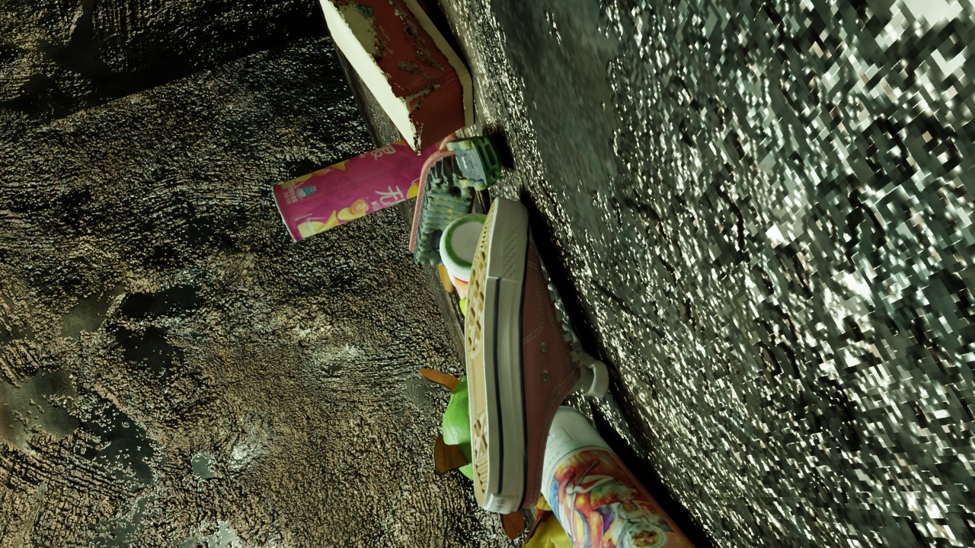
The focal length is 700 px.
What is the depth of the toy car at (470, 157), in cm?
58.3
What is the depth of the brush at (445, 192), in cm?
74.1
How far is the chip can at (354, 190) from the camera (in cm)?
81.4
